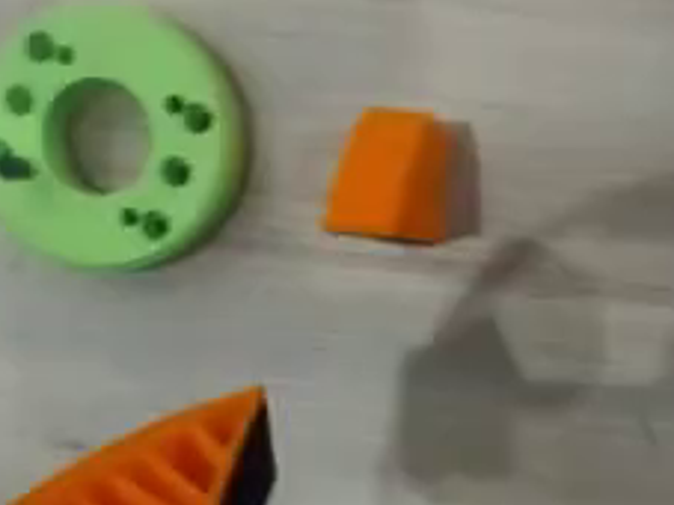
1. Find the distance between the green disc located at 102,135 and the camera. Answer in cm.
Depth: 39.7 cm.
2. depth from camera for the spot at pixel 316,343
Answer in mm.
About 382 mm from the camera.
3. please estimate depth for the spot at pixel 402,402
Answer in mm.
Depth: 375 mm.
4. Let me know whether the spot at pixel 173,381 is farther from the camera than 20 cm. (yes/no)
yes
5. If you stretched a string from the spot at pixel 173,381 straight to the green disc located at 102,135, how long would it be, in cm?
My estimate is 8.9 cm.
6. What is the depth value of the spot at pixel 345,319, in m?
About 0.379 m.
